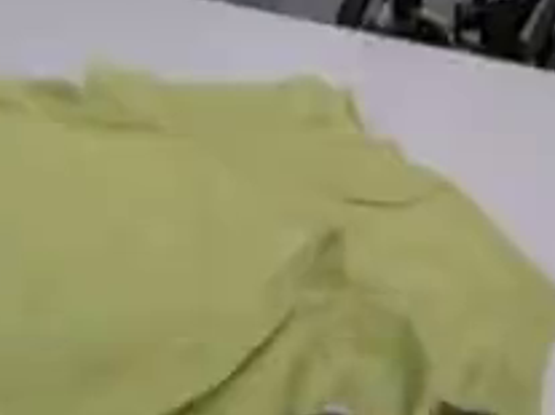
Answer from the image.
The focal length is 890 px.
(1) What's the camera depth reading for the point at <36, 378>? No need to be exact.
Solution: The depth at the point at <36, 378> is 29 cm.
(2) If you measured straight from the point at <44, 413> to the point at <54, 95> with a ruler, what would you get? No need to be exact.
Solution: As the crow flies, the point at <44, 413> to the point at <54, 95> is 24 cm.
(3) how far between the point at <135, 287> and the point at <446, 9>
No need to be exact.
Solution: The vector from the point at <135, 287> to the point at <446, 9> has a length of 134 cm.
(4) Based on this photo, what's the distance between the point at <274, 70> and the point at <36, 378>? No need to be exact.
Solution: Between the point at <274, 70> and the point at <36, 378>, the distance is 34 cm.
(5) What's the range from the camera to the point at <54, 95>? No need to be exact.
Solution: From the lens, the point at <54, 95> is about 48 cm away.
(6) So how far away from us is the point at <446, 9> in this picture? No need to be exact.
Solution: The estimated depth of the point at <446, 9> from the camera is 158 cm.
